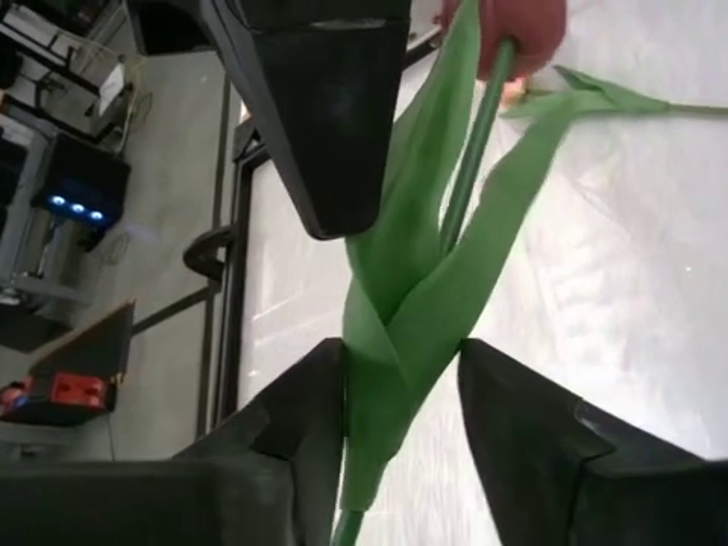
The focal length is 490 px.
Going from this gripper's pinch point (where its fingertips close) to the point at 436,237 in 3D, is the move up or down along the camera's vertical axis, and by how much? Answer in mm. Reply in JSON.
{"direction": "up", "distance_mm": 28}

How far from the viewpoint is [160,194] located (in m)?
2.974

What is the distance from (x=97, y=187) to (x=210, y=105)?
0.960m

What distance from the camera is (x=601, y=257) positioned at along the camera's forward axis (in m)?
0.339

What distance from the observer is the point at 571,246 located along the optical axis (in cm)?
35.6

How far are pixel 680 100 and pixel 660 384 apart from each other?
0.194 m

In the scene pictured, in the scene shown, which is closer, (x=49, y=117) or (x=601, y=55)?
(x=601, y=55)

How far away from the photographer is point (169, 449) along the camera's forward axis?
2.056 meters

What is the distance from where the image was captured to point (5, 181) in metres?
3.087

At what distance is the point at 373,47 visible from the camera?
0.086 meters

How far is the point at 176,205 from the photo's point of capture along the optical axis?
2.774 meters

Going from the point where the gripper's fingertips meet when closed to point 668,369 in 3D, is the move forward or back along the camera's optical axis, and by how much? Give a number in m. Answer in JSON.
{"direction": "forward", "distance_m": 0.183}

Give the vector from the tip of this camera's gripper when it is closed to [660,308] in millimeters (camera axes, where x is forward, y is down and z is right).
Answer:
(196, 2, 176)

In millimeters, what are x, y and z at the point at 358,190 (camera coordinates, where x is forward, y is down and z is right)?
(95, -16, -1)

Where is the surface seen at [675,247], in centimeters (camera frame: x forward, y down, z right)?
(31.1, -1.6, 19.6)

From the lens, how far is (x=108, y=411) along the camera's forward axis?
2.488 meters

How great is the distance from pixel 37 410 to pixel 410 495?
8.566ft

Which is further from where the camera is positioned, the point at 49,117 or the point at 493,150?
the point at 49,117

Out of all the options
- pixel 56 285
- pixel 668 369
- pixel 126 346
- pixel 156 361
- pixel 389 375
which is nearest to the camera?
pixel 389 375

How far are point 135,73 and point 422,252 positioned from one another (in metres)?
4.647

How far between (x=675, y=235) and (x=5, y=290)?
3612mm

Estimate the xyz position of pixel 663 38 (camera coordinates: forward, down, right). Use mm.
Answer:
(360, -171, 219)

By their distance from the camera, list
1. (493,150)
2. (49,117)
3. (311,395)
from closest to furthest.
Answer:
1. (311,395)
2. (493,150)
3. (49,117)

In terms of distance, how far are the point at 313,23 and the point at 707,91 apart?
351 millimetres

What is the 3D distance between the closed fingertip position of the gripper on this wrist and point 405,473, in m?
0.305

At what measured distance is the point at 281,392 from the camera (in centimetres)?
7.8

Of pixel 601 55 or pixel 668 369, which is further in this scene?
pixel 601 55
